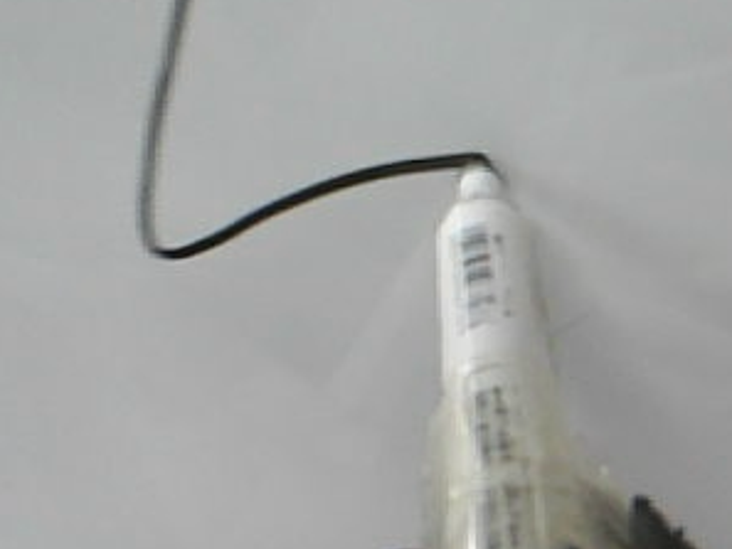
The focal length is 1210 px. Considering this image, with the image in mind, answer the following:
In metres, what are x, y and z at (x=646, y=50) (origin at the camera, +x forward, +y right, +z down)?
(0.178, 0.042, -0.033)

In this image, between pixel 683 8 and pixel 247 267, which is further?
pixel 247 267

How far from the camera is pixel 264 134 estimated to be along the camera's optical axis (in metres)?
0.227

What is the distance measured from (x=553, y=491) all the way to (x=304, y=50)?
0.111 meters

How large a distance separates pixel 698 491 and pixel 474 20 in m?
0.093

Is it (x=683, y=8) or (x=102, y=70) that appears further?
(x=102, y=70)

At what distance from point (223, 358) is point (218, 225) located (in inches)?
1.35

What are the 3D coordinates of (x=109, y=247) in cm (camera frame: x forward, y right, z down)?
(26.7, -5.3, -0.6)

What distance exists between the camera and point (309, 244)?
23.5cm

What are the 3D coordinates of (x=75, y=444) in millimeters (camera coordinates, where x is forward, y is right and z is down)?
(311, -71, 42)

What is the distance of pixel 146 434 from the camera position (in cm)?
29.4

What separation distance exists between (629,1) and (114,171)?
12.0 centimetres

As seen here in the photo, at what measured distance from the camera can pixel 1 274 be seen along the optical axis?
0.955ft

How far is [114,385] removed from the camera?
0.291m

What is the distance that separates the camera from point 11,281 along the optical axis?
29.1 centimetres

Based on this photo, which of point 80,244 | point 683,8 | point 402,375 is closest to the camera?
point 683,8

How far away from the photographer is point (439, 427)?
148mm

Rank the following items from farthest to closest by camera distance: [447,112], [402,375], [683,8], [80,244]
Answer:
[80,244], [402,375], [447,112], [683,8]

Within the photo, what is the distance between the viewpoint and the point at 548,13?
0.184 metres

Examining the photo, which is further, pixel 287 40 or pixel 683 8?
pixel 287 40

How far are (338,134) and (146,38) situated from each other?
0.136 feet

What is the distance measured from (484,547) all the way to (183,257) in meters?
0.150

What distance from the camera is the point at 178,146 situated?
0.241 meters
